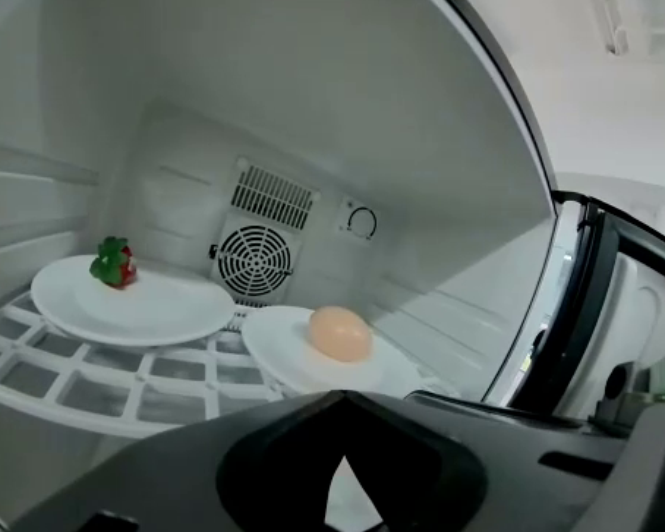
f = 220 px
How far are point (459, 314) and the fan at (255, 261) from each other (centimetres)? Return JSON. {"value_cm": 22.1}
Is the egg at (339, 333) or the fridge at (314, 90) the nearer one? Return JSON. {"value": "fridge"}
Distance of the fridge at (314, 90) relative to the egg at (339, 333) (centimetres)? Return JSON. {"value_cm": 17.2}
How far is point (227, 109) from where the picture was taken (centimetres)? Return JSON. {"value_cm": 17.1}
